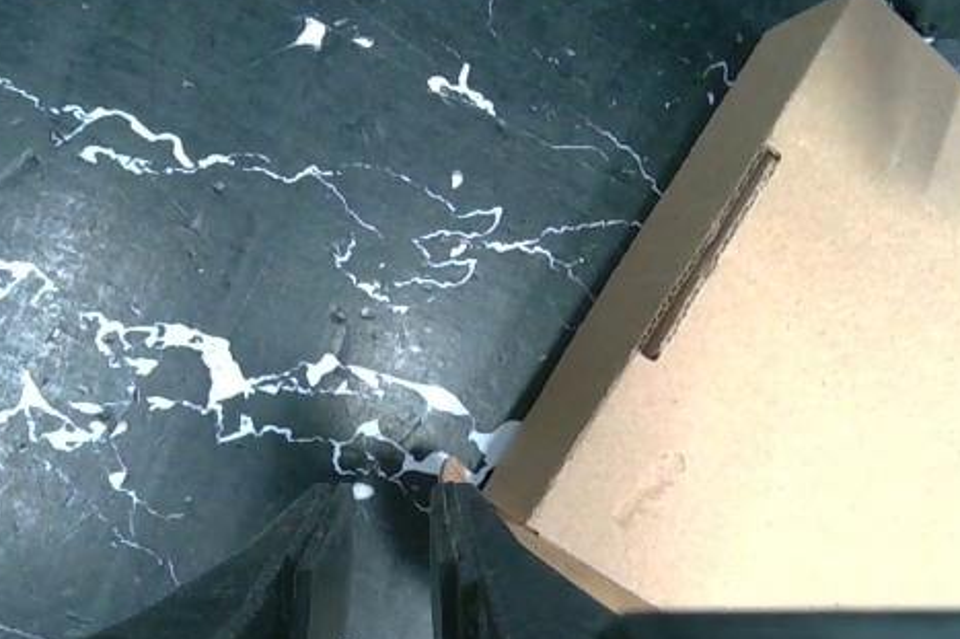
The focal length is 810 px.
Q: Would the hand remain short of the cardboard near <813, 401> following a 0.04 m forward move along its axis? Answer yes or no.
A: no
Q: Sideways adjustment for the cardboard near <813, 401>? Round it. Tell me briefly.
A: Best guess: 0.09 m right.
